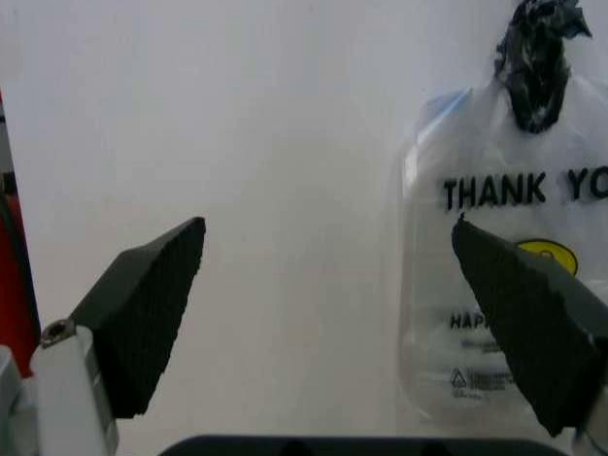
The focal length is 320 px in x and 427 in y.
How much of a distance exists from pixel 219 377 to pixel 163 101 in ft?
1.16

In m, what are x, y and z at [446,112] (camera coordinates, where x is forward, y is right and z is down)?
(0.427, 0.194, -0.118)

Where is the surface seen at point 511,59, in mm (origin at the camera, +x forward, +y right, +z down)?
(404, 268, -162)

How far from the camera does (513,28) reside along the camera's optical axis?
407 millimetres

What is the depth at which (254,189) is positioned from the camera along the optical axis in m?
0.48

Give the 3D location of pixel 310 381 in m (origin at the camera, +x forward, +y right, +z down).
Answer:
(0.532, 0.011, 0.195)

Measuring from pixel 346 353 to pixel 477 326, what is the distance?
197 millimetres

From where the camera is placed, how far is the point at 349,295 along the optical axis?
50.0cm

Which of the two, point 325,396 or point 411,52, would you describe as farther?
point 325,396

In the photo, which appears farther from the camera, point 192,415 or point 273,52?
point 192,415

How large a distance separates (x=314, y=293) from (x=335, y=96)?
0.23 meters

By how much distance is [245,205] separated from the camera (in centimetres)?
49.0

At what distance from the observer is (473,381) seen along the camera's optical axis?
44.9 cm

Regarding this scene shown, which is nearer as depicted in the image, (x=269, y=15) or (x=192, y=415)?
(x=269, y=15)

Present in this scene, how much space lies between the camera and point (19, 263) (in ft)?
1.78

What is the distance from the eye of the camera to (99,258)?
1.723 feet

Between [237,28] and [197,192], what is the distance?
19.1 cm

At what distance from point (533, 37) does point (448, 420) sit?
15.90 inches

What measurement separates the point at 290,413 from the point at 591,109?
548mm

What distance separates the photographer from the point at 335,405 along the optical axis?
0.54 meters

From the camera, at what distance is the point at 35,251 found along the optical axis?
533mm
